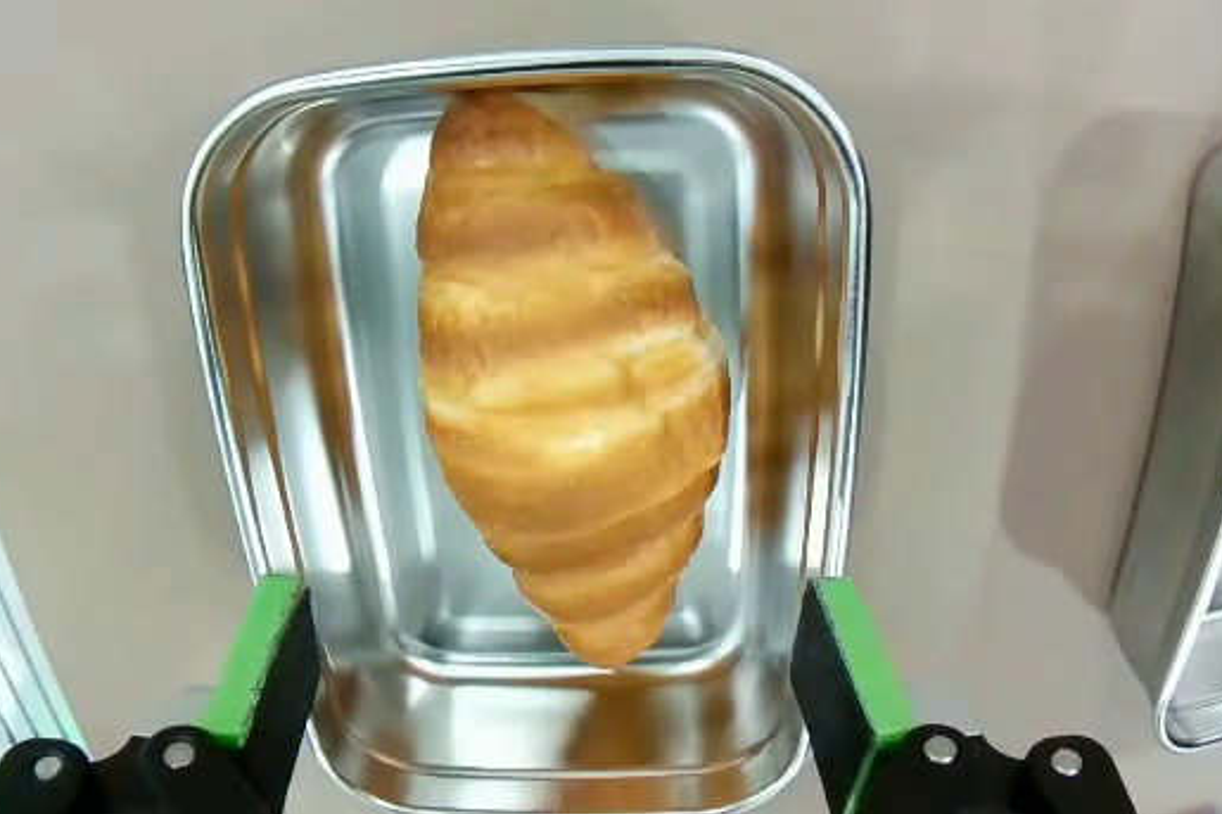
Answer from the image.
The estimated width of the bread is 6.6cm.
